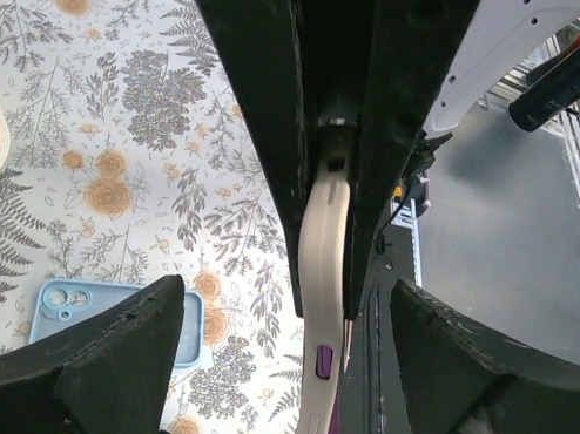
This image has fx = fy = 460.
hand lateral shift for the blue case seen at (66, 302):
20.7 cm to the left
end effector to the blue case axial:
13.9 cm
